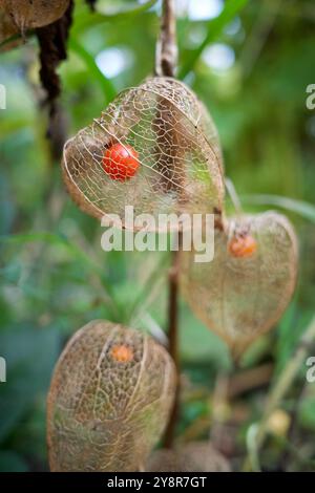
Q1. Looking at the picture, what's the actual width of the red-orange berry inside papery husk @ (x=121, y=162)? (Unit: m) Just the number.
A1. 0.012

Q2. Quick check: width of the translucent papery husk @ (x=159, y=151)? (Unit: m) Just the number.
A2. 0.044

